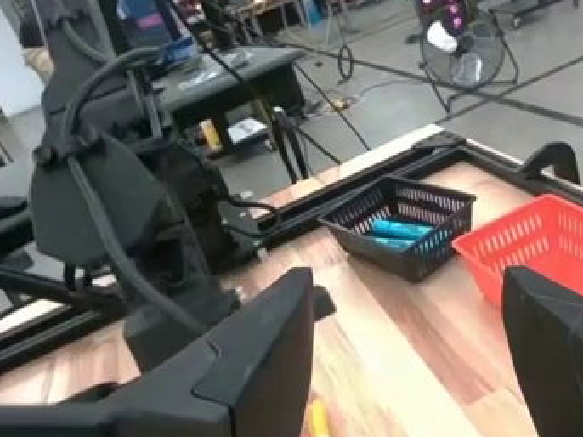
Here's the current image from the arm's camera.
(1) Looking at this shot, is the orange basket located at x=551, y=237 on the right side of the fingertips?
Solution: Yes.
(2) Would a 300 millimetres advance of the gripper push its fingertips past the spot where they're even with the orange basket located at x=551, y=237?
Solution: No.
